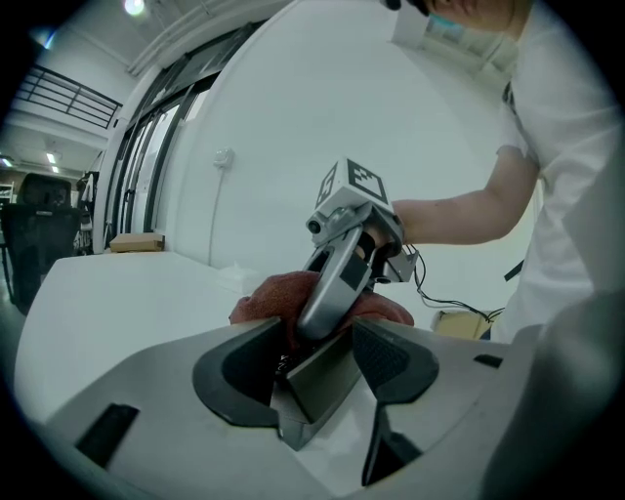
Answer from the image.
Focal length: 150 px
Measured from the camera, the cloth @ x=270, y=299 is 10.1cm away.
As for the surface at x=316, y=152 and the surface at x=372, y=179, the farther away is the surface at x=316, y=152.
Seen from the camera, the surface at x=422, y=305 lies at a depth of 49.1cm.
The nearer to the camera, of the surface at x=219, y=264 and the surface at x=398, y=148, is the surface at x=398, y=148.
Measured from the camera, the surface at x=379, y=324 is 7.3cm away.
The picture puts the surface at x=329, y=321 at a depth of 10.5cm.
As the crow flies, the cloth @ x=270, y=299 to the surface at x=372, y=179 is 16.5cm.
